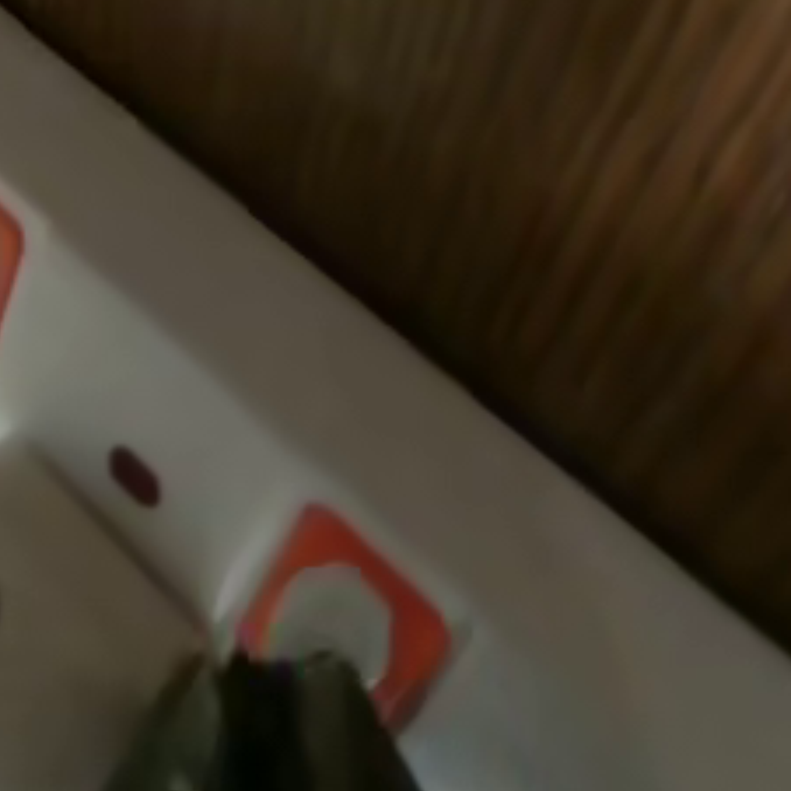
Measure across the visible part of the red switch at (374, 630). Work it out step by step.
Real span ≈ 1.6 cm
Endpoints: (272, 571), (438, 667)
Span in the image = √((438 − 272)² + (667 − 571)²) = 192 px
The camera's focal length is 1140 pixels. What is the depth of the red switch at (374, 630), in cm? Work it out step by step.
Distance from the camera = focal length × real span / span in the image = 1140 × 1.6 / 192 = 9.5 cm
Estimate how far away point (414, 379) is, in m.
0.102
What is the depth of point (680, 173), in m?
0.078
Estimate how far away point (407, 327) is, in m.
0.107
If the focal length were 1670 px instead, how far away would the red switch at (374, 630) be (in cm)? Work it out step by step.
Distance from the camera = focal length × real span / span in the image = 1670 × 1.6 / 192 = 13.9 cm
